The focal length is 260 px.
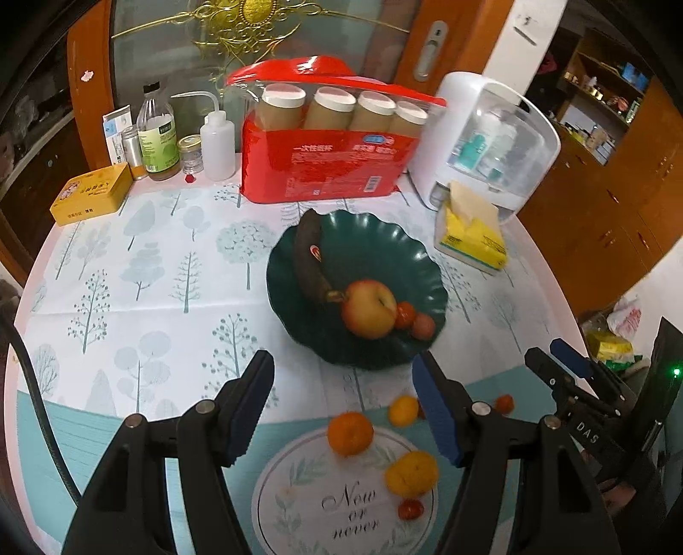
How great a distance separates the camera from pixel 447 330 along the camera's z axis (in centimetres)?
34.7

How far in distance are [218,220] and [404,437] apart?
1.293 feet

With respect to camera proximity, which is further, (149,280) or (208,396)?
(149,280)

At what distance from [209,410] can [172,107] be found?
50.8 centimetres

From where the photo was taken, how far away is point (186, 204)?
1.219 ft

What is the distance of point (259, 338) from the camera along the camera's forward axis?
0.29 m

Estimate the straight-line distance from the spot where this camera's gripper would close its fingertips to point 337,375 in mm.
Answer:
165

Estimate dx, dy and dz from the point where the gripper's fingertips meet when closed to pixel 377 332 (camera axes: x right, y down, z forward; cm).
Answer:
(4.0, 1.1, 14.6)

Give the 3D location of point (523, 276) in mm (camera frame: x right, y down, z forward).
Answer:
(394, -27, 461)

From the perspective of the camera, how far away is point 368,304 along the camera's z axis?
10.55 inches

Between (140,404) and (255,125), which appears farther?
(255,125)

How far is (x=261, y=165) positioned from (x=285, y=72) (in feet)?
0.45

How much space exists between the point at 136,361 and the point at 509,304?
22.73 inches

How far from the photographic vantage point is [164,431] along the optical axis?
0.205 feet

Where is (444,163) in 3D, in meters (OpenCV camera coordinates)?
(0.181, -0.218, 0.393)

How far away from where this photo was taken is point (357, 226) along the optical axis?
0.40m

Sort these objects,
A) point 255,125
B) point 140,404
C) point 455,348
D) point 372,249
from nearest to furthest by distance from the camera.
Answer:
point 140,404 → point 255,125 → point 455,348 → point 372,249

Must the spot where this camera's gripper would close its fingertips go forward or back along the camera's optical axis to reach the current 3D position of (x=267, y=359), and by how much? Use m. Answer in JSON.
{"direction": "back", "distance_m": 0.022}

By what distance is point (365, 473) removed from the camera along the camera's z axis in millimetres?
227

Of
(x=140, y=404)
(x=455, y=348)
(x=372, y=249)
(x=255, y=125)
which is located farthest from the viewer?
(x=372, y=249)

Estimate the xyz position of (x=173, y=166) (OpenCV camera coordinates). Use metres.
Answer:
(-0.319, -0.235, 0.388)

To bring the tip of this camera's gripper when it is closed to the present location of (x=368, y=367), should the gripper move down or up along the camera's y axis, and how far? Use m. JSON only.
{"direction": "down", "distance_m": 0.048}

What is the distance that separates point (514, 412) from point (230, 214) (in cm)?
53.2

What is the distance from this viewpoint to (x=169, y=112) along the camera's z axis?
0.31m

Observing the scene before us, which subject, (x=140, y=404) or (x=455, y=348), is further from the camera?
(x=455, y=348)

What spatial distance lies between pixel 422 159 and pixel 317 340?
1.306 ft

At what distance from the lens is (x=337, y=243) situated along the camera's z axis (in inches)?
14.93
